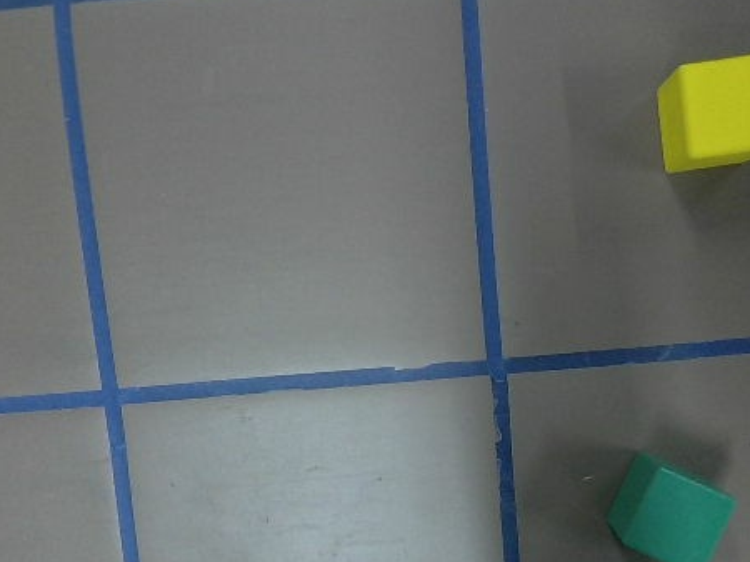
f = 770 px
the green cube at column 665, row 512 est. width: 0.061 meters
sensor-to-green cube at column 665, row 512 distance: 0.435 meters
viewer distance to the yellow cube at column 719, row 112: 0.413 meters
